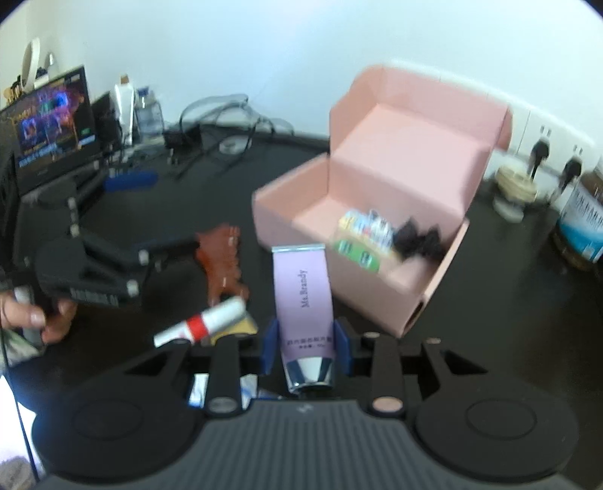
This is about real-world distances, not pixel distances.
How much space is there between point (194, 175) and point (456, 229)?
1.210 feet

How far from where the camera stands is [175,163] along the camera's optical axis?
427mm

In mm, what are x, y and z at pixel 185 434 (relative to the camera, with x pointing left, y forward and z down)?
(23, 43, 35)

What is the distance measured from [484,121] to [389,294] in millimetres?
241

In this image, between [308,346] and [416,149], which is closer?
[308,346]

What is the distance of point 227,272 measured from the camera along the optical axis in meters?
0.25

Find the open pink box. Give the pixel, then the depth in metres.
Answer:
(361, 274), 0.216 metres

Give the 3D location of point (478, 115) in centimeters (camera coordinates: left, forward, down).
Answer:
(-20.5, 24.9, -16.6)

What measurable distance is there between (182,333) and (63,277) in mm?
104

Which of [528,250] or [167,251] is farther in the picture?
[528,250]

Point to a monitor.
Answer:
[49, 127]

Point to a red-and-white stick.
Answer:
(205, 323)

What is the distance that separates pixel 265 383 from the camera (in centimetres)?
19.5

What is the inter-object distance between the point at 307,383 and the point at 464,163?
276mm

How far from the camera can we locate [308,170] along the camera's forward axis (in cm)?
28.9

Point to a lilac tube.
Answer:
[303, 294]

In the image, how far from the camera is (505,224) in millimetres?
330

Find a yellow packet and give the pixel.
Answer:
(237,328)

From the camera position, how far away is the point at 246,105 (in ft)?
1.69

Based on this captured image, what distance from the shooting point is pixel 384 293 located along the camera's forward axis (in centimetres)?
20.8

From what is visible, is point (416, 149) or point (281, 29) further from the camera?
point (281, 29)

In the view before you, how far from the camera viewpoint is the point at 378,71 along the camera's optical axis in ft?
0.96
